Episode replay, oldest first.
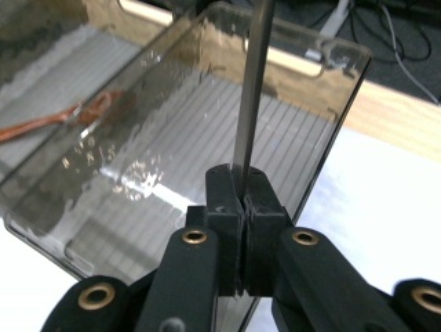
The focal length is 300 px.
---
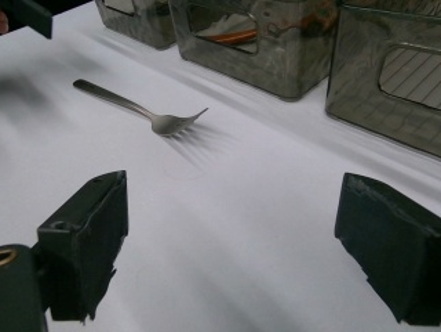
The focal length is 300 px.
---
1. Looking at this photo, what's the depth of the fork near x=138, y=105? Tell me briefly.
It's about 26.1 cm away.
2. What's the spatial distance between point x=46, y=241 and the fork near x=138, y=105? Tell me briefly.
Roughly 21.4 cm in a straight line.
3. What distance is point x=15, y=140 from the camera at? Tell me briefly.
25.6 cm from the camera.
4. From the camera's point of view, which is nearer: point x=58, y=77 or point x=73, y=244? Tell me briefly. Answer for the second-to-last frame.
The nearer one is point x=73, y=244.
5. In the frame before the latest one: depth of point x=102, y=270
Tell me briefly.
Approximately 23.5 cm.
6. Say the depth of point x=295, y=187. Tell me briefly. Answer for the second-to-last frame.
26.8 cm or so.
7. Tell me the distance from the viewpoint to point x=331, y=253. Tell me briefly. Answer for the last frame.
15.0 cm or so.
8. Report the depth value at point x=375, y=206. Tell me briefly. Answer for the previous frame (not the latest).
About 26.0 cm from the camera.
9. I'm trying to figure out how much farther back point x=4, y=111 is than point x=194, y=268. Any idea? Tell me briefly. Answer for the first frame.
Approximately 25.6 cm.
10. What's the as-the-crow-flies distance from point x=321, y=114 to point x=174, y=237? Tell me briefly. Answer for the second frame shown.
About 13.8 cm.
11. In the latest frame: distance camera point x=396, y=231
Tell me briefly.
The depth is 7.5 cm.
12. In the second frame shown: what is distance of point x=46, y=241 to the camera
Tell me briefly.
The camera is 6.2 cm from point x=46, y=241.
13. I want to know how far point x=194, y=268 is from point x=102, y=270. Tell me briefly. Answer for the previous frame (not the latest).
approx 20.7 cm
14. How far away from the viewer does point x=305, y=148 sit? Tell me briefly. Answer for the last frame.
The camera is 20.2 cm from point x=305, y=148.
